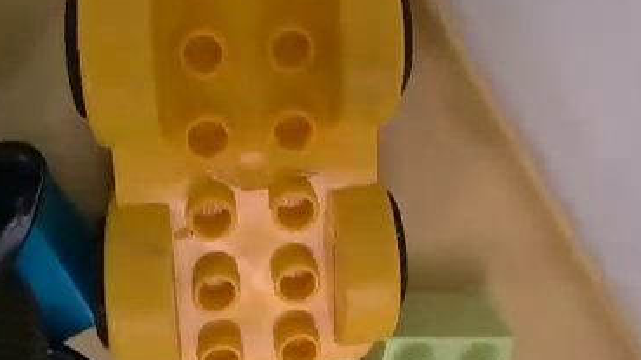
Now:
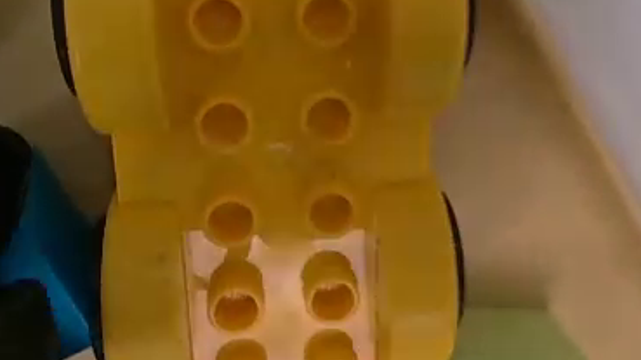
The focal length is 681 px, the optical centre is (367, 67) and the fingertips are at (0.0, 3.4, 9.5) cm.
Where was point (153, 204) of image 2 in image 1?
[147, 205]
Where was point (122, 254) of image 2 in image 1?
[121, 248]
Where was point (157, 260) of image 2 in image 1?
[149, 252]
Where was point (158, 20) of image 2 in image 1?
[155, 54]
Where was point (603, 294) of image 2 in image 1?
[525, 276]
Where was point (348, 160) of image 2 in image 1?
[309, 167]
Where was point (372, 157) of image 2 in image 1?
[329, 164]
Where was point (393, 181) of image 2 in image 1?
[346, 184]
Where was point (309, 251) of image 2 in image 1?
[277, 243]
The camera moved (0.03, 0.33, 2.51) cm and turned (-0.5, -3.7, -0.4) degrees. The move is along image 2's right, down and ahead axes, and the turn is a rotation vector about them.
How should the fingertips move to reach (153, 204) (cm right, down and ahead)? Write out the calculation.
Match in image 1: (147, 205)
Lens distortion: small
Corrected for the turn = (147, 205) rotated by (0.5, 3.7, 0.4) degrees = (194, 195)
Disparity in x = 194 - 153 = 41 px
Pixels from centre = 194 - 367 = -173 px
Depth = (focal length · move right - pixels from centre · move ahead) / disparity = (681 · 0.03 - (-173) · 2.51) / 41 = (20.43 - (-434.23)) / 41 = 454.66 / 41 = 11.1 cm
Right of the camera = (x - centre x) · depth / focal length = (153 - 367) · 11.1 / 681 = -3.5 cm
Down from the camera = (y - centre y) · depth / focal length = (204 - 67) · 11.1 / 681 = 2.2 cm
Offset = (right, down, depth) - fingertips = (-3.5, 2.2, 11.1) - (0.0, 3.4, 9.5) = (-3.5, -1.2, 1.6) cm
Between the fingers? no
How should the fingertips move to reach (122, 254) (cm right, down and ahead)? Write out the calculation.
Match in image 1: (121, 248)
Lens distortion: small
Corrected for the turn = (121, 248) rotated by (0.5, 3.7, 0.4) degrees = (169, 236)
Disparity in x = 169 - 122 = 47 px
Pixels from centre = 169 - 367 = -198 px
Depth = (focal length · move right - pixels from centre · move ahead) / disparity = (681 · 0.03 - (-198) · 2.51) / 47 = (20.43 - (-496.98)) / 47 = 517.41 / 47 = 11.0 cm
Right of the camera = (x - centre x) · depth / focal length = (122 - 367) · 11.0 / 681 = -4.0 cm
Down from the camera = (y - centre y) · depth / focal length = (254 - 67) · 11.0 / 681 = 3.0 cm
Offset = (right, down, depth) - fingertips = (-4.0, 3.0, 11.0) - (0.0, 3.4, 9.5) = (-4.0, -0.4, 1.5) cm
Between the fingers? no
